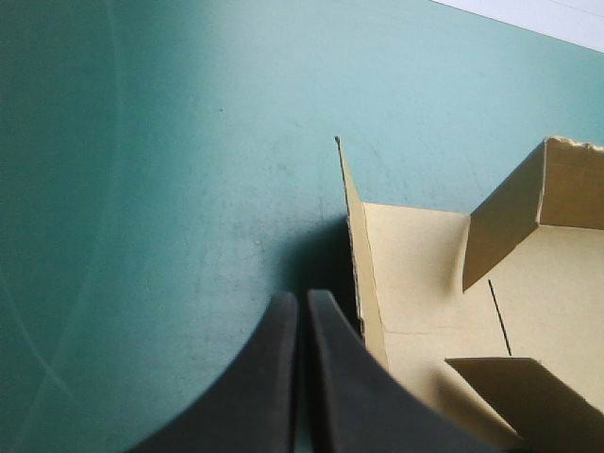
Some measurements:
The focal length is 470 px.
what is distance of pixel <446, 280> to the camera
Answer in inches. Roughly is fine.
14
How far away does pixel <500, 299> sit from the point where this was shot (inches)? Roughly is fine.
14
Which of the two, pixel <228, 165> or pixel <263, 82>, is further from the camera?
pixel <263, 82>
When you look at this picture and think about how far things are from the camera, which would you say is nearer, pixel <385, 420> or pixel <311, 256>?
pixel <385, 420>
Need depth of pixel <98, 111> from the camera. Answer in inches. Roughly is fine.
14
